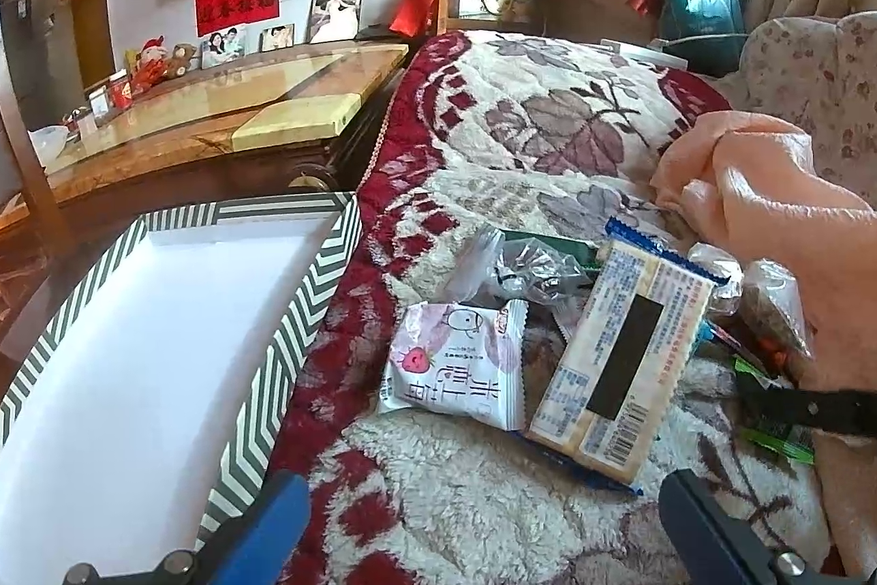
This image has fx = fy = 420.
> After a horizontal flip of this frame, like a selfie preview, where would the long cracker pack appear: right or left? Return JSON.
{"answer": "left"}
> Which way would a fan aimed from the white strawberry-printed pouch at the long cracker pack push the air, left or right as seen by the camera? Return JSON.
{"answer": "right"}
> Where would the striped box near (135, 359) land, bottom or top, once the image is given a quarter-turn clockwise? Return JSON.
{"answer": "top"}
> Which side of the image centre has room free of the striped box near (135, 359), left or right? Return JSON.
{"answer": "right"}
